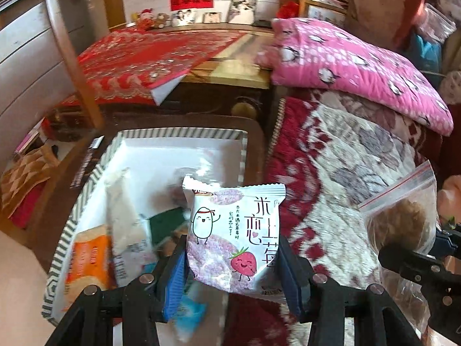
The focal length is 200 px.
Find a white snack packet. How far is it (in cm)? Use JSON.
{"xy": [233, 235], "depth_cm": 10.5}
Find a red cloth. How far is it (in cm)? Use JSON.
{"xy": [130, 62], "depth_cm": 63.4}
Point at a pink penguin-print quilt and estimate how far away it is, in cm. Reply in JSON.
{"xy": [312, 53], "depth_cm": 36.6}
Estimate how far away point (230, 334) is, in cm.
18.3
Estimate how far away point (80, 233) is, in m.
0.203
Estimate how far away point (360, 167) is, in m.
0.314
